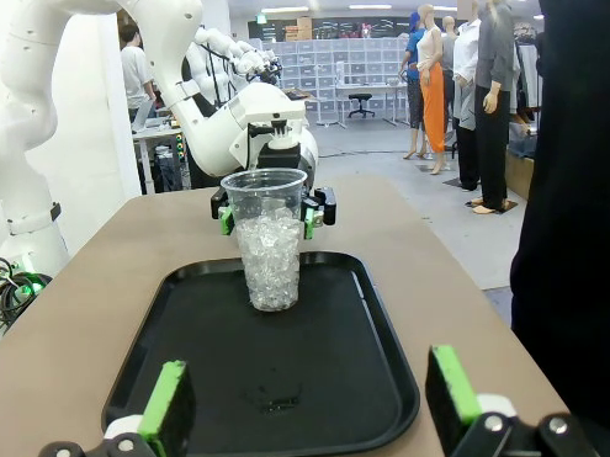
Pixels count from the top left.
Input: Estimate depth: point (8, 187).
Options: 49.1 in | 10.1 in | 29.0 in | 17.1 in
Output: 29.0 in
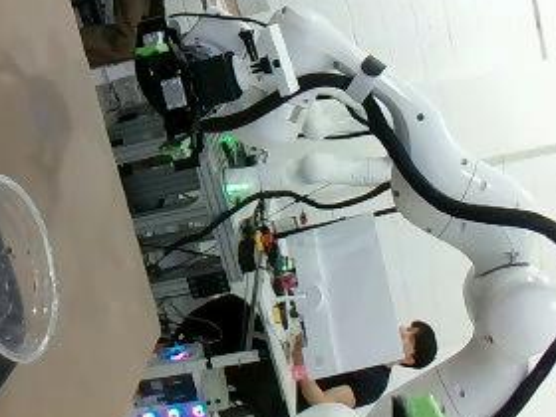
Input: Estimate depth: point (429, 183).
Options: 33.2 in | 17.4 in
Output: 33.2 in
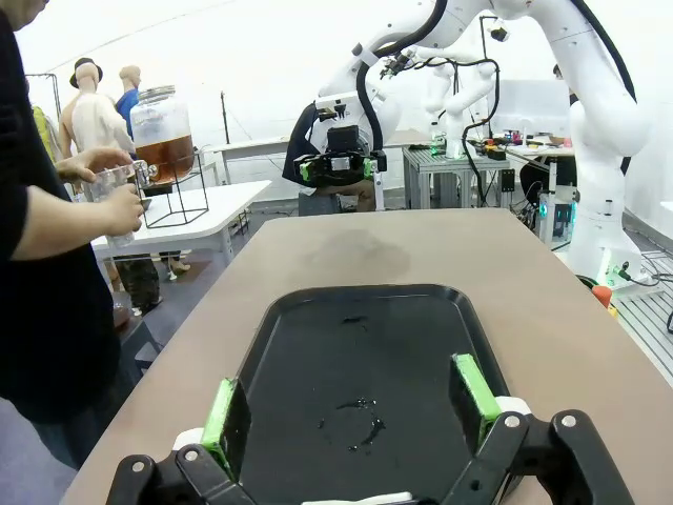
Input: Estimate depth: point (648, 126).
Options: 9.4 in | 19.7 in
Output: 19.7 in
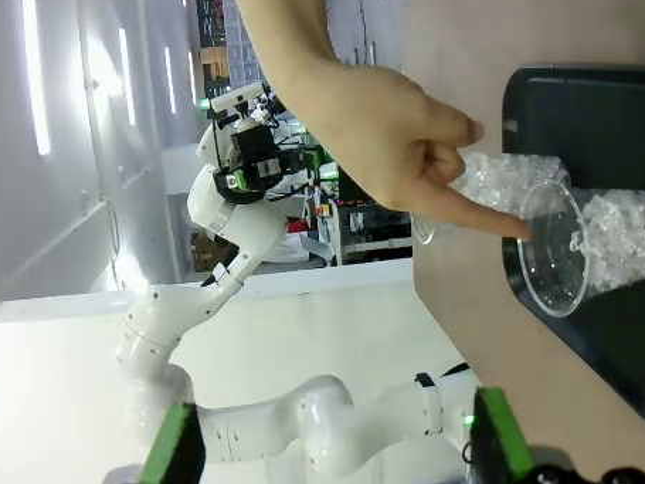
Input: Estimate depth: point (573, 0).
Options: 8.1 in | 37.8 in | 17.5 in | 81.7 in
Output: 17.5 in
